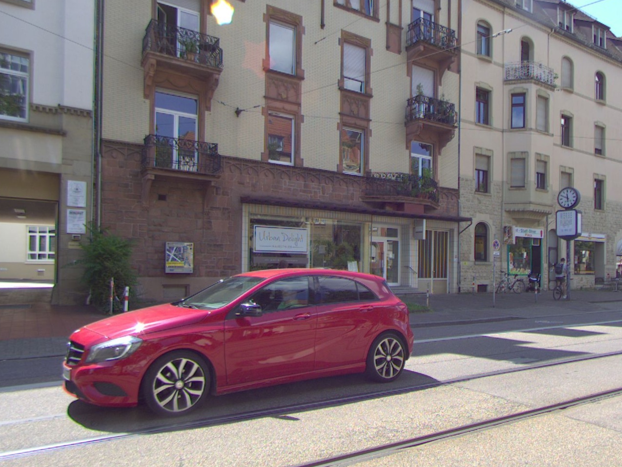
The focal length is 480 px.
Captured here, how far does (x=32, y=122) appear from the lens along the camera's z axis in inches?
596

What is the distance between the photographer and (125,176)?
53.5 feet

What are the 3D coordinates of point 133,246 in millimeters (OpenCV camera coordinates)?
(-5833, 423, 16368)

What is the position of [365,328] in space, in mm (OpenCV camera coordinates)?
(684, 1147, 5922)

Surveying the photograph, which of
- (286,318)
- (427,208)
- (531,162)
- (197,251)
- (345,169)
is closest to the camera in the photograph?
(286,318)

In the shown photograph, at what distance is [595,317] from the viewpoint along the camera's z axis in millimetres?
14019

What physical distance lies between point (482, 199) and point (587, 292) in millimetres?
7382

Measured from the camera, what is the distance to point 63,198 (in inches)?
599

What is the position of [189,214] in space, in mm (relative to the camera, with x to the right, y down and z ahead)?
(-4254, -628, 17294)

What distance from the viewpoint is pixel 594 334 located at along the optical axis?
10.2 metres

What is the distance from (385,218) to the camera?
21558mm

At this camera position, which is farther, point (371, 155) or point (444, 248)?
point (444, 248)

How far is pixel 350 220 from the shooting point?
21601mm

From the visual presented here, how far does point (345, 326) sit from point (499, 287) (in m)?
18.0

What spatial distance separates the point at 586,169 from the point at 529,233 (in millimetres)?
7506

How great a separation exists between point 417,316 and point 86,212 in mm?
12514

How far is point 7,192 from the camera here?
15.3m

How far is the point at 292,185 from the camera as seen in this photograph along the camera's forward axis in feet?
63.4

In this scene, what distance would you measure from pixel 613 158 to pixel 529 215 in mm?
10981

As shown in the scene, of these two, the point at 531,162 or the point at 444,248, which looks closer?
the point at 444,248

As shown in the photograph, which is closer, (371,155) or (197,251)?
(197,251)

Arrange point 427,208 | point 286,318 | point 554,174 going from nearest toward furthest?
point 286,318 < point 427,208 < point 554,174

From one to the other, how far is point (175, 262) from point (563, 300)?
15984mm
